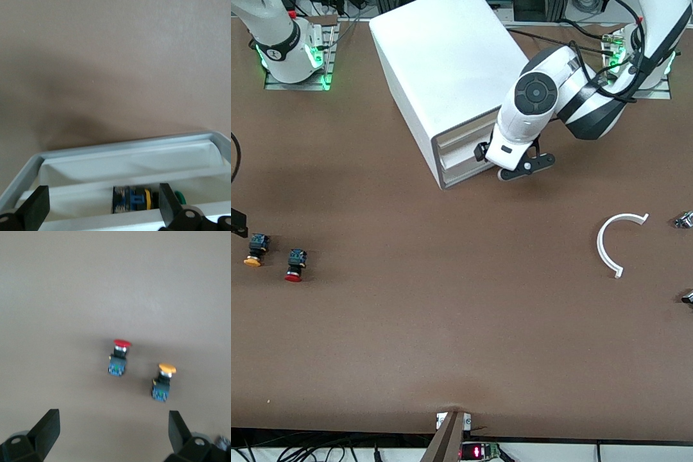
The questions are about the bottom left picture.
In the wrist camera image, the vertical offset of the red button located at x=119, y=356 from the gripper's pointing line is 0.8 cm up.
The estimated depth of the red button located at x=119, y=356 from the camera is 41.9 cm.
